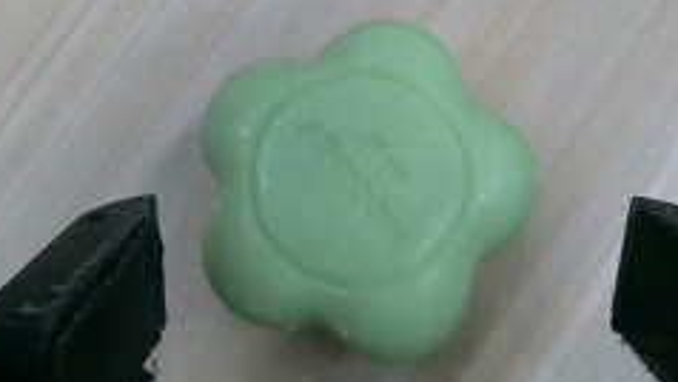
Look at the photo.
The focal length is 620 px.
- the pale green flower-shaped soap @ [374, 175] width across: 5.6 cm
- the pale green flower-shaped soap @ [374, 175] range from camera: 10.8 cm
